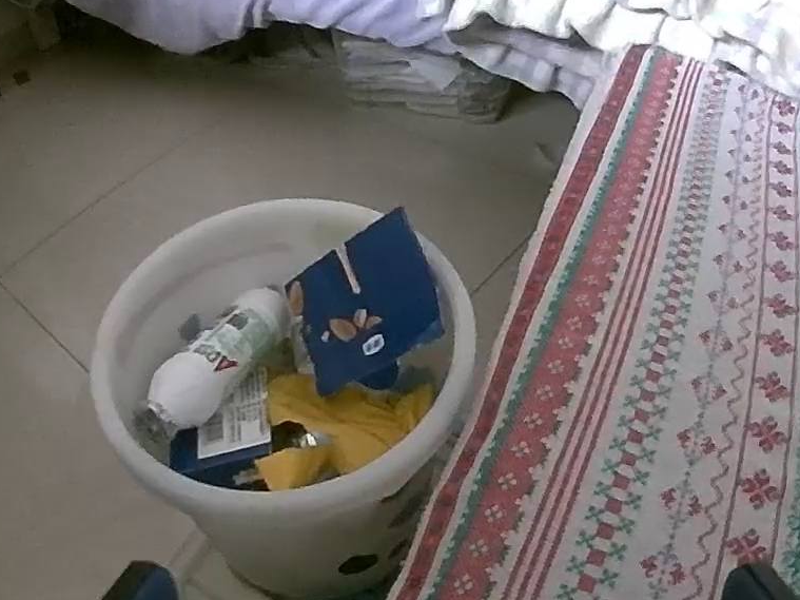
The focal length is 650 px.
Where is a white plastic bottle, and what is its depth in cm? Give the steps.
Position in the image: (217, 374)
Edges: (197, 335), (243, 382)
Apparent size = sqrt((243 - 197)^2 + (382 - 335)^2) = 66 px
Real size ≈ 3.4 cm
Distance from the camera = focal length * real size / apparent size = 650 * 3.4 / 66 = 33.5 cm
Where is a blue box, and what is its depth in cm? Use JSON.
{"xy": [365, 301], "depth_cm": 32.1}
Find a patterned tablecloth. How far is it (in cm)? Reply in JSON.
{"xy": [792, 464], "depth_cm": 24.2}
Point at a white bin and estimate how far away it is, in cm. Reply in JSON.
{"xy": [128, 316], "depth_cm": 29.7}
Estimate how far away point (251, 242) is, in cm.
34.7
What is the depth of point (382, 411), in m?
0.330
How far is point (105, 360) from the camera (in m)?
0.274
